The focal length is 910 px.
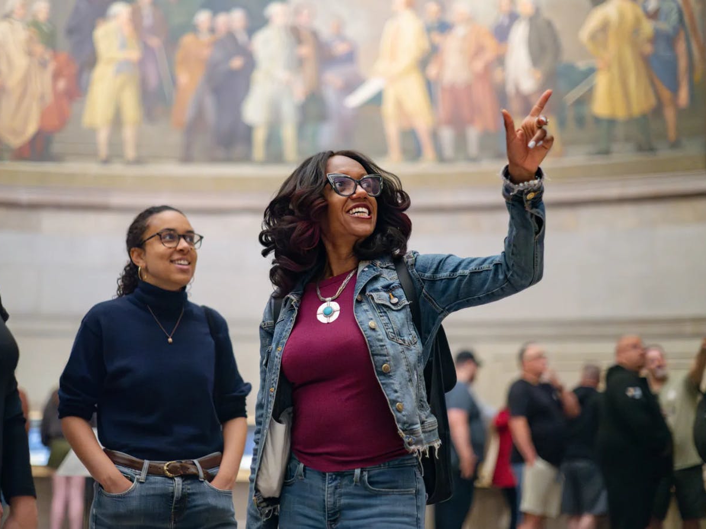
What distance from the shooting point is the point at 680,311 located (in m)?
11.7

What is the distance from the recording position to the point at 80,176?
13.3 m

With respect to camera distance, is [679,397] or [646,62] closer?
[679,397]

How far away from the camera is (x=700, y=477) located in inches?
251

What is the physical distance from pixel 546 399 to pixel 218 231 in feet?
25.3

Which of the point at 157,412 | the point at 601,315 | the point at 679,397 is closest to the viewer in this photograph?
the point at 157,412

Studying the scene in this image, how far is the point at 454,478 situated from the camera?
6323mm

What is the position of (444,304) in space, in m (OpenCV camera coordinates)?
(0.25, 0.11, 2.50)

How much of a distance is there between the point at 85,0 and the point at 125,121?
6.29 feet

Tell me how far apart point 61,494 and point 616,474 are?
364 centimetres

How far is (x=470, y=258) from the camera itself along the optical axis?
2.46 m

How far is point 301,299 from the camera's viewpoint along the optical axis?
8.78ft

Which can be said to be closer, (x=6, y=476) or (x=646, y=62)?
(x=6, y=476)

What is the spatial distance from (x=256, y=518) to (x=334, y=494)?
1.05ft

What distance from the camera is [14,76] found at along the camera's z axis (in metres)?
13.3

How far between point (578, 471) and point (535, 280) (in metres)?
4.66

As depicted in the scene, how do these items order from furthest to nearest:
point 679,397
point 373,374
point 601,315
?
point 601,315 → point 679,397 → point 373,374

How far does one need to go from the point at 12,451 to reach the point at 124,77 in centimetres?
1178

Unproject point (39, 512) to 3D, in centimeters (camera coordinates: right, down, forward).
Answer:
(-203, 161, 585)

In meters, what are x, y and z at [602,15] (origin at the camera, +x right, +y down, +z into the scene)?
(3.54, -3.54, 12.89)

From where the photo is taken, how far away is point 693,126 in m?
12.2

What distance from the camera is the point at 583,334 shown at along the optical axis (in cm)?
1209
